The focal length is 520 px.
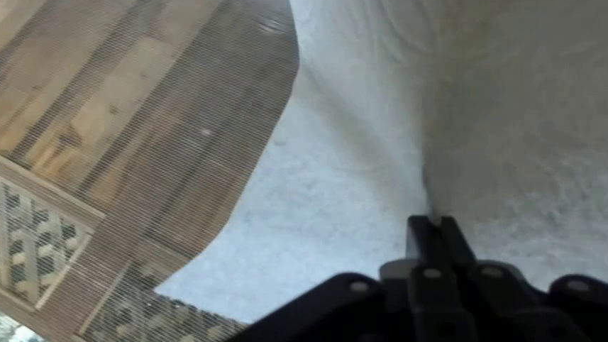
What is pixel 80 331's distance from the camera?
1.595 meters

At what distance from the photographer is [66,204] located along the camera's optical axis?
1773 mm

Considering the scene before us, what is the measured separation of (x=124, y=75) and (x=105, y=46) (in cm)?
15.6

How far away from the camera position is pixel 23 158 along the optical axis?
1.866 metres

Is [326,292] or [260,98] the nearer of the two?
[326,292]

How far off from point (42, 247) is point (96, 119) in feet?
1.537

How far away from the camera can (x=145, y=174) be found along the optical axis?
1.766m

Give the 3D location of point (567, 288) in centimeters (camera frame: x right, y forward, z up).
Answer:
(6.1, 11.5, -2.7)

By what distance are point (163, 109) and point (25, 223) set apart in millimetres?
587

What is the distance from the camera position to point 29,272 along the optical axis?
169.8 cm

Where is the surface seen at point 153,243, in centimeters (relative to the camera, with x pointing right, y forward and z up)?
(-47.4, 166.6, -23.1)

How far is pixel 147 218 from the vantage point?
170.3cm

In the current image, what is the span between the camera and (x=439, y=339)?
0.300 feet

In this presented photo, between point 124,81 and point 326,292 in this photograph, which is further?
point 124,81

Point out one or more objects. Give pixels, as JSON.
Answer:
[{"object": "white napkin", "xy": [530, 123]}]

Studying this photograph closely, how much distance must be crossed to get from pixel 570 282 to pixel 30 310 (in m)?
1.827

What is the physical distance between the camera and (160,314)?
5.149 feet
